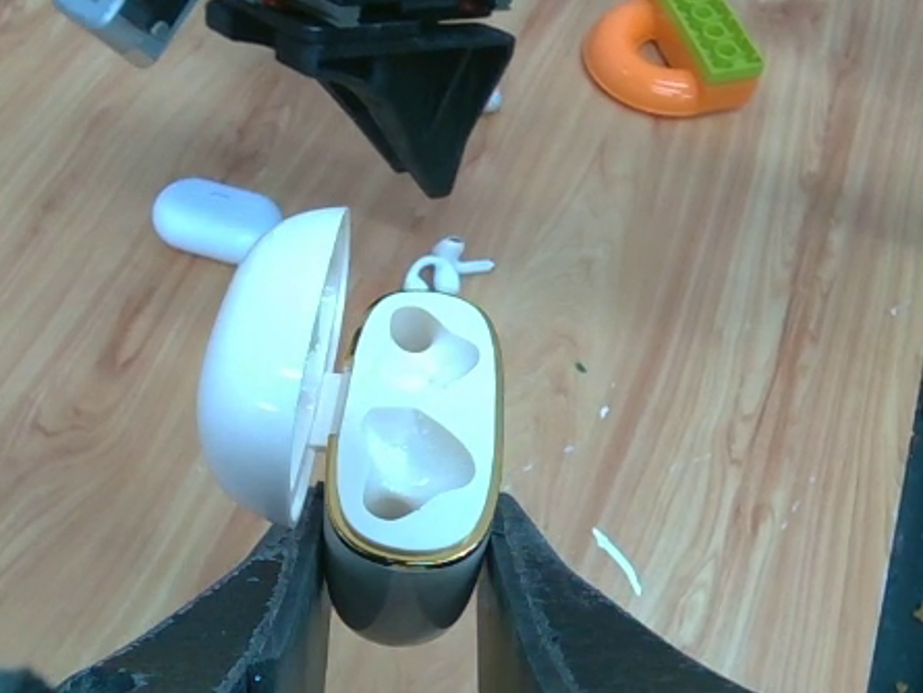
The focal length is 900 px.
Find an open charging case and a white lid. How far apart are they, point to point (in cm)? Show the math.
Open charging case: pixel (420, 447), depth ≈ 11.6 cm
White lid: pixel (268, 384), depth ≈ 10.5 cm
Gap across the image ≈ 1.9 cm
Depth gap = 11.6 − 10.5 = 1.1 cm
Total distance = √(gap across the image² + depth gap²) = √(1.9² + 1.1²) = 2.2 cm
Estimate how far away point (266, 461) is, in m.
0.107
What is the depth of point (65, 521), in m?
0.388
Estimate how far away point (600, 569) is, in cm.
38.4
